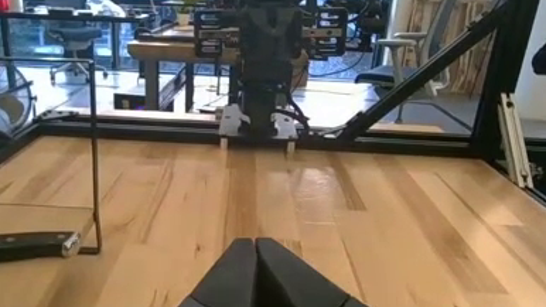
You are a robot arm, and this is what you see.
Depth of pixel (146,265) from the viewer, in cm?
approximately 41.7 cm
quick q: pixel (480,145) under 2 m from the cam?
yes
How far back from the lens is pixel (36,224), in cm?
approximately 37.8 cm
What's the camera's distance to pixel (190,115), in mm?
approximately 869 mm
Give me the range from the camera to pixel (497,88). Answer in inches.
approximately 30.4 in
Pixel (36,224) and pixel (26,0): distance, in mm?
approximately 4417 mm
